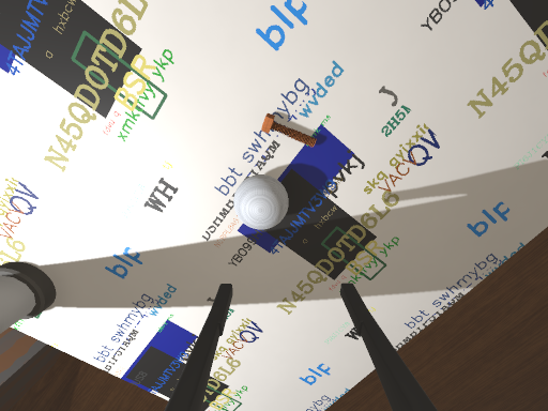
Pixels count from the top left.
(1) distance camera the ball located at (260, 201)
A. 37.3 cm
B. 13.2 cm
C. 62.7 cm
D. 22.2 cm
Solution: D
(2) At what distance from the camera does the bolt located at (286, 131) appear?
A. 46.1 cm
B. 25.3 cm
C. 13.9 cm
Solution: B
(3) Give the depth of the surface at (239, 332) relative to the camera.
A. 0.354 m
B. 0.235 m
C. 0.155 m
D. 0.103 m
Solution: A
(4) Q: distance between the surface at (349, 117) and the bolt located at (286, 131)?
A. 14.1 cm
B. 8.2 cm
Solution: B
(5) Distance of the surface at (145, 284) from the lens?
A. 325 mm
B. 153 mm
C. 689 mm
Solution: A
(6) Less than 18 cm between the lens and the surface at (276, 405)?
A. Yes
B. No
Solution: B
